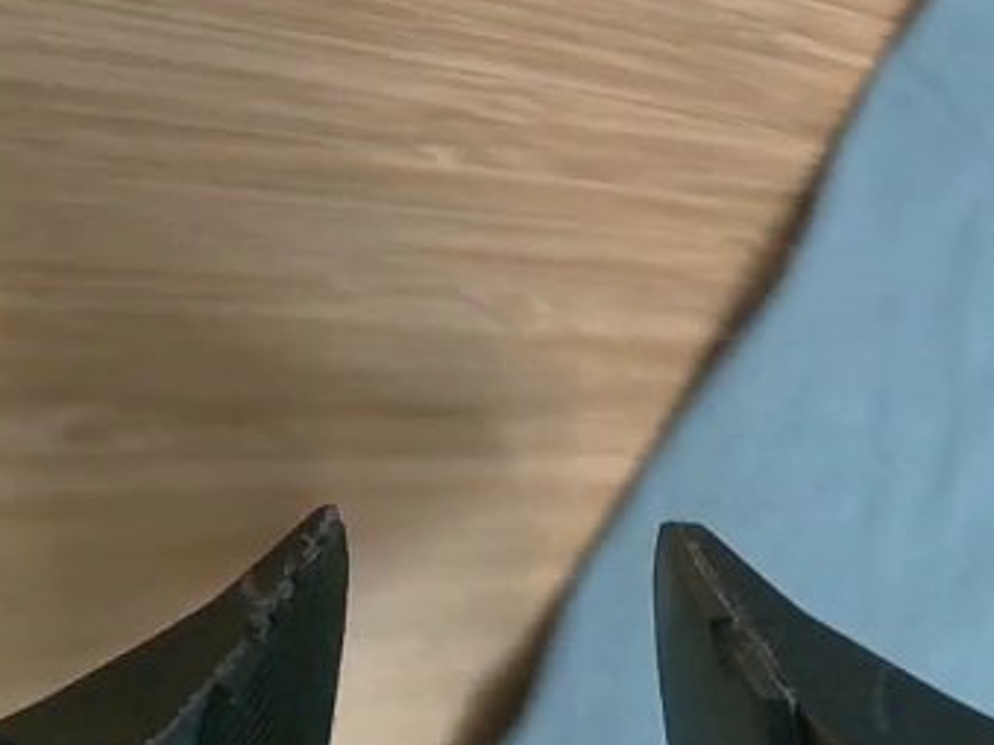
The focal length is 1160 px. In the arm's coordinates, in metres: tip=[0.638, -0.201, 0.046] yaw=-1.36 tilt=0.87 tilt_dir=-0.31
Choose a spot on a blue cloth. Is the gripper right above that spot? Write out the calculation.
Blue cloth: at (989, 432)
Where the gripper would land: (452, 509)
Error right in the picture ≈ 0.112 m
Error up in the picture ≈ 0.001 m
Picture right, in the arm's axes = (cos(yaw), sin(yaw)) = (cos(-1.36), sin(-1.36)) = (0.209, -0.978)
Picture up, in the arm's axes = (-sin(yaw), cos(yaw)) = (0.978, 0.209)
Move = error right × picture right + error up × picture up = 0.112 × (0.209, -0.978) + 0.001 × (0.978, 0.209) = (0.024, -0.109) m
Goal = tip + move = (0.638, -0.201) + (0.024, -0.109) = (0.662, -0.310) m
Length of the move = √(0.024² + (-0.109)²) = 0.112 m
Lined up (within 0.02 m)? 0.112 ≥ 0.02, so no
